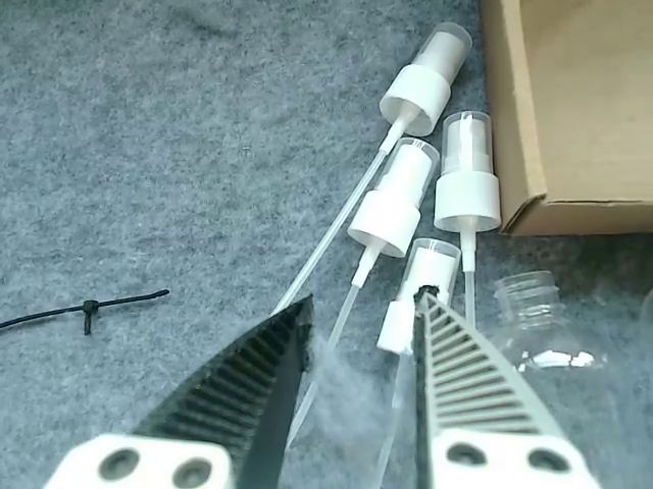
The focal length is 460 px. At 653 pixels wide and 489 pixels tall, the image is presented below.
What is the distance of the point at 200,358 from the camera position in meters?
0.18

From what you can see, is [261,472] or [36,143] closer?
[261,472]

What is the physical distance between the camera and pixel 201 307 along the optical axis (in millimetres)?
185

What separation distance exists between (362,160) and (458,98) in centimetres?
4.6

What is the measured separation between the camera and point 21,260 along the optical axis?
0.20 m

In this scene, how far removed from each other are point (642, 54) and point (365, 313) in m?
0.15

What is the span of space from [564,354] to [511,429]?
2.56 inches

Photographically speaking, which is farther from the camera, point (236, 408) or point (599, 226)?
point (599, 226)

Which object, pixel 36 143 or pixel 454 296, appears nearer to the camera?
pixel 454 296

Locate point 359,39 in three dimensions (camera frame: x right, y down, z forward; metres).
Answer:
(0.015, -0.090, 0.202)

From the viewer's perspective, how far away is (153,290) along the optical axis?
19.0 cm

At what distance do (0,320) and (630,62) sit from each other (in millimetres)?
279

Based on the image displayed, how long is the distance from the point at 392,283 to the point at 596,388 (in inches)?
3.02

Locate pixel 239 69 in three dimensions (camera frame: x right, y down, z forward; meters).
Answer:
(-0.039, -0.079, 0.208)

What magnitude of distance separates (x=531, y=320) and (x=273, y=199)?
10.6 cm

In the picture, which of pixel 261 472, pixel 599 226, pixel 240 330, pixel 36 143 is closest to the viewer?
pixel 261 472

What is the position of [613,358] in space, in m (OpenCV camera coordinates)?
(0.098, 0.039, 0.158)

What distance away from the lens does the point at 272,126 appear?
0.651 feet

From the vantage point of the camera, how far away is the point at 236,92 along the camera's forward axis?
0.673 ft

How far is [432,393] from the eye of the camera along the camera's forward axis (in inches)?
3.67

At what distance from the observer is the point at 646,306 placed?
6.29 inches

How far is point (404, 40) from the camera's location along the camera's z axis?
0.20 meters

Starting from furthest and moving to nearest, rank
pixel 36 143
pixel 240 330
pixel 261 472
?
pixel 36 143, pixel 240 330, pixel 261 472
